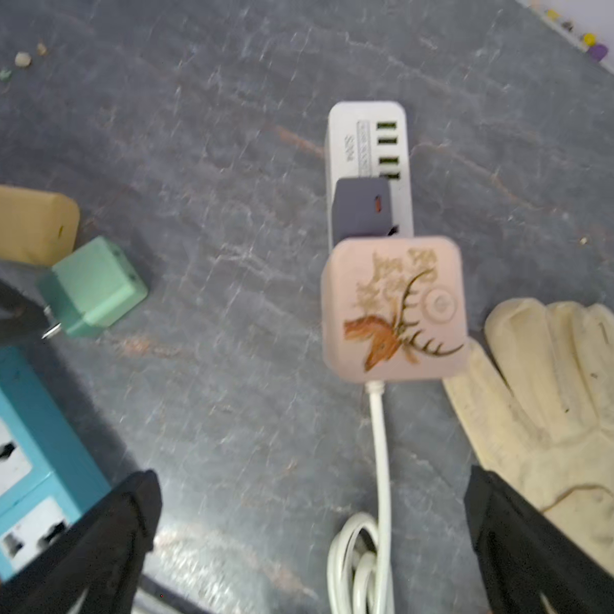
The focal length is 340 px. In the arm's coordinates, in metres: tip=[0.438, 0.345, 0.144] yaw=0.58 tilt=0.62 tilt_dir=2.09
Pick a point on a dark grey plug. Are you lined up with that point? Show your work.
Dark grey plug: at (364, 210)
Where the gripper would land if lowered straight down: (299, 418)
Offset right in the picture ≈ 0.030 m
Offset up in the picture ≈ 0.105 m
Picture right, in the arm's axes = (cos(yaw), sin(yaw)) = (cos(0.58), sin(0.58)) = (0.836, 0.548)
Picture up, in the arm's axes = (-sin(yaw), cos(yaw)) = (-0.548, 0.836)
Move = offset right · picture right + offset up · picture up = 0.030 · (0.836, 0.548) + 0.105 · (-0.548, 0.836) = (-0.032, 0.104) m
Goal = tip + move = (0.438, 0.345) + (-0.032, 0.104) = (0.406, 0.449) m
Distance to move = √((-0.032)² + 0.104²) = 0.109 m
Lined up (within 0.02 m)? 0.109 ≥ 0.02, so no
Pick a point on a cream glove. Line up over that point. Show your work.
Cream glove: at (602, 426)
Where the gripper would land if lowered straight down: (299, 418)
Offset right in the picture ≈ 0.193 m
Offset up in the picture ≈ -0.002 m
Picture right, in the arm's axes = (cos(yaw), sin(yaw)) = (cos(0.58), sin(0.58)) = (0.836, 0.548)
Picture up, in the arm's axes = (-sin(yaw), cos(yaw)) = (-0.548, 0.836)
Move = offset right · picture right + offset up · picture up = 0.193 · (0.836, 0.548) + (-0.002) · (-0.548, 0.836) = (0.162, 0.104) m
Goal = tip + move = (0.438, 0.345) + (0.162, 0.104) = (0.600, 0.449) m
Distance to move = √(0.162² + 0.104²) = 0.193 m
Lined up before the move (within 0.02 m)? 0.193 ≥ 0.02, so no
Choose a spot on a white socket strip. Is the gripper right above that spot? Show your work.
White socket strip: at (367, 143)
Where the gripper would land if lowered straight down: (299, 418)
Offset right in the picture ≈ 0.040 m
Offset up in the picture ≈ 0.159 m
Picture right, in the arm's axes = (cos(yaw), sin(yaw)) = (cos(0.58), sin(0.58)) = (0.836, 0.548)
Picture up, in the arm's axes = (-sin(yaw), cos(yaw)) = (-0.548, 0.836)
Move = offset right · picture right + offset up · picture up = 0.040 · (0.836, 0.548) + 0.159 · (-0.548, 0.836) = (-0.054, 0.155) m
Goal = tip + move = (0.438, 0.345) + (-0.054, 0.155) = (0.384, 0.500) m
Distance to move = √((-0.054)² + 0.155²) = 0.164 m
Lined up (within 0.02 m)? 0.164 ≥ 0.02, so no
